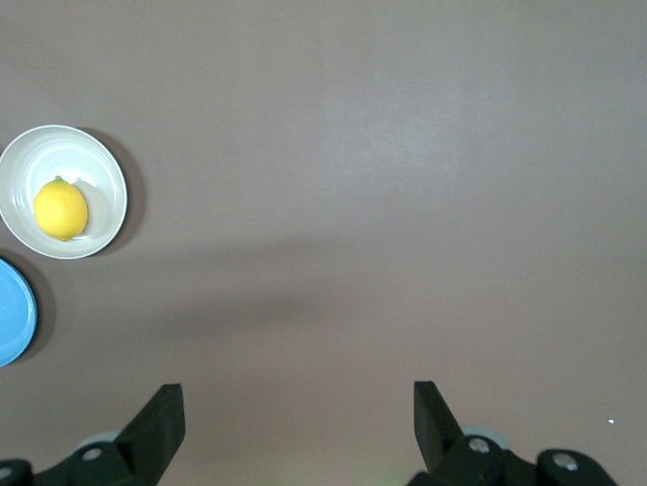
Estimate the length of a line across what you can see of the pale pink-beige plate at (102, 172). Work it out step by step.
True span ~ 20.2 cm
Opposite edges: (63, 126), (63, 258)
Span in pixels = 258 - 126 = 132 px
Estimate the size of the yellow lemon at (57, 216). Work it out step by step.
True span ~ 7.8 cm
Opposite edges: (45, 233), (77, 189)
Span in pixels = sqrt((77 - 45)**2 + (233 - 189)**2) = 54 px
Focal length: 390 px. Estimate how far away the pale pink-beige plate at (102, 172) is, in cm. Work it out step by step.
Distance = focal length * true span / span in pixels = 390 * 20.2 / 132 = 59.7 cm
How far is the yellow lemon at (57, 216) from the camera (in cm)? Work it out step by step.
Distance = focal length * true span / span in pixels = 390 * 7.8 / 54 = 56.3 cm
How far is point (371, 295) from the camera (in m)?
0.615
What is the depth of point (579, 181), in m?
0.579
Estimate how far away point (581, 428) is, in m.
0.636
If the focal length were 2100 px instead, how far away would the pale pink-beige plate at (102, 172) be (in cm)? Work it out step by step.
Distance = focal length * true span / span in pixels = 2100 * 20.2 / 132 = 321.4 cm
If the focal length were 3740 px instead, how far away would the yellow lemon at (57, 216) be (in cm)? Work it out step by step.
Distance = focal length * true span / span in pixels = 3740 * 7.8 / 54 = 540.2 cm
